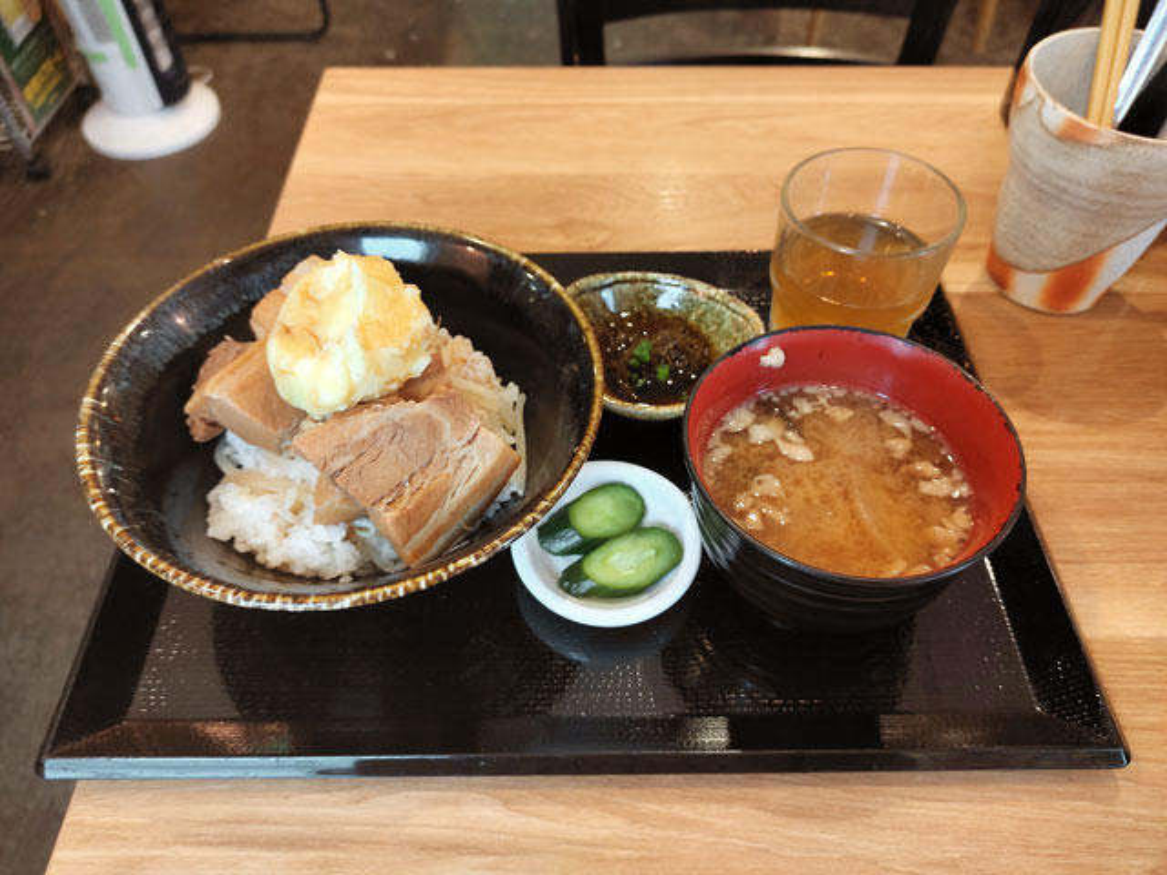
Width-wise, the braised pork belly cube at <414, 467> comes in at 2 inches.
Along its longest axis, the black and gold donburi bowl at <219, 303> measures 8 inches.
The breadth of the red lacquer soup bowl at <877, 378> is about 4 inches.
Lengthwise, the bowl of rice with pork at <340, 418> comes in at around 8 inches.
